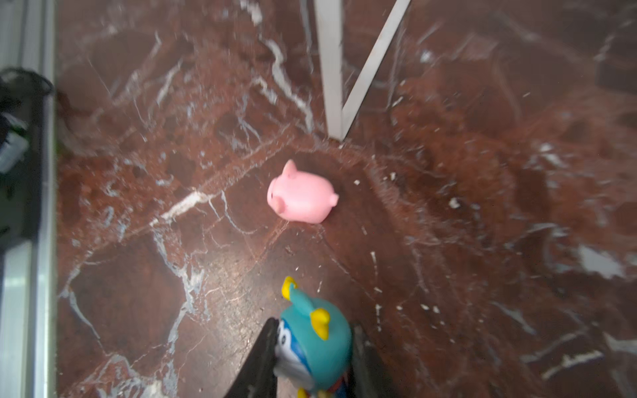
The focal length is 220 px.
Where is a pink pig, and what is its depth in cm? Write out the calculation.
Pixel: (299, 198)
Edge pixels: (271, 180), (329, 212)
Span in pixels = sqrt((329 - 271)^2 + (212 - 180)^2) = 66 px
True span ≈ 4.3 cm
Distance = focal length * true span / span in pixels = 220 * 4.3 / 66 = 14.3 cm
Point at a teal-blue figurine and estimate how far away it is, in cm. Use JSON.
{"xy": [315, 340], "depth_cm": 7.2}
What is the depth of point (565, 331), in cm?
12.0
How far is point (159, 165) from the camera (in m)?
0.197
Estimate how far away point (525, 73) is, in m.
0.173
